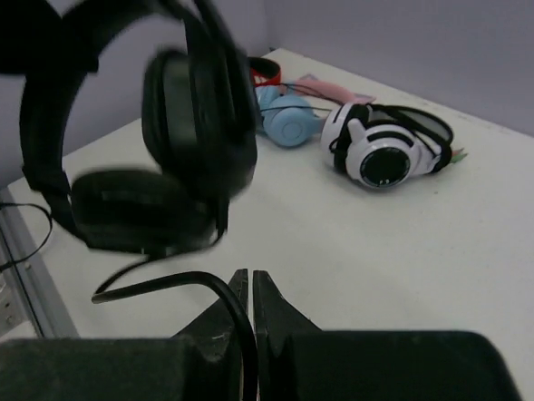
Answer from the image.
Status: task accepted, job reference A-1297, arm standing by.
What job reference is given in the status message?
A-1297
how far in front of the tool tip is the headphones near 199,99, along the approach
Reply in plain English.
Roughly 0.088 m.
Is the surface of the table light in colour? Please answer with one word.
Yes
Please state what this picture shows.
The picture shows a robot gripper's view of a white tabletop, with a black headset close to the camera and several other headphones farther back.
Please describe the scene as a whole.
A white table stands against a plain, pale wall, and several headphones, including white-and-black and light blue ones, are gathered toward its far side. A dark, blurred headset with a cable hangs in the upper left foreground. The dark jaws of a gripper are visible along the bottom edge.
